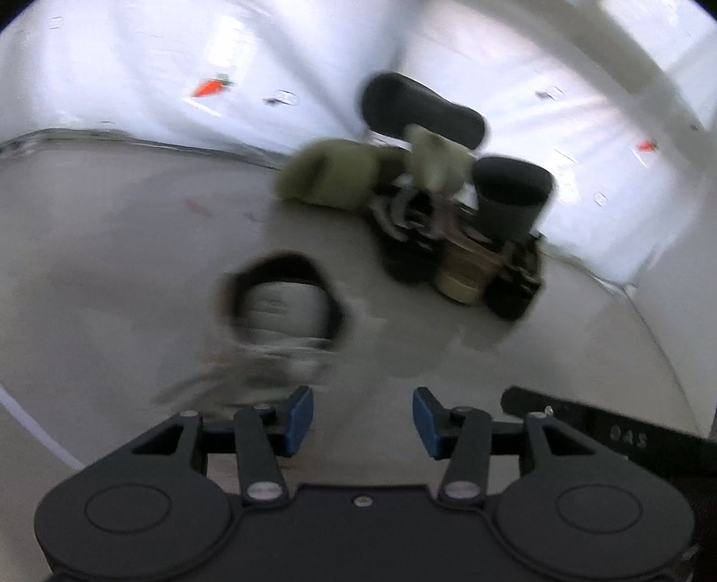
* **the grey floor at (x=110, y=250) camera distance:** 313 millimeters
* **distance between point (x=191, y=427) and the grey floor at (x=110, y=250):** 346 millimeters
* **depth at point (x=310, y=474):** 227 millimeters
